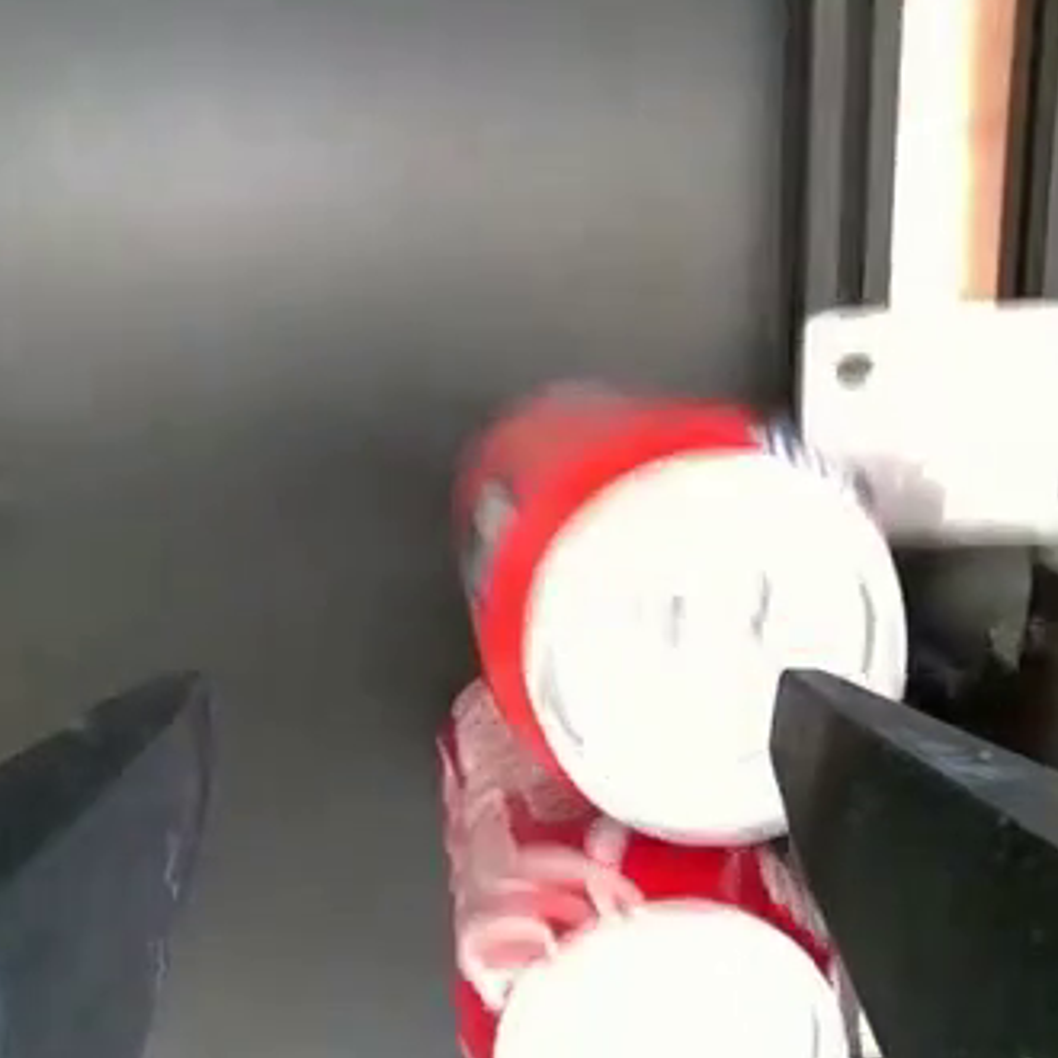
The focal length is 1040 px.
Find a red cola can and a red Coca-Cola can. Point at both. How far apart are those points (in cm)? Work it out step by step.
Red cola can: at (674, 553), depth ~ 16.3 cm
Red Coca-Cola can: at (646, 960), depth ~ 16.2 cm
Offset across the image ~ 6.4 cm
Depth offset = 16.3 - 16.2 = 0.1 cm
Straight-line distance = sqrt(offset across the image**2 + depth offset**2) = sqrt(6.4**2 + 0.1**2) = 6.4 cm
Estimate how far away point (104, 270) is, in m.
0.264
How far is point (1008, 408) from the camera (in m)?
0.238
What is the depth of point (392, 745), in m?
0.288
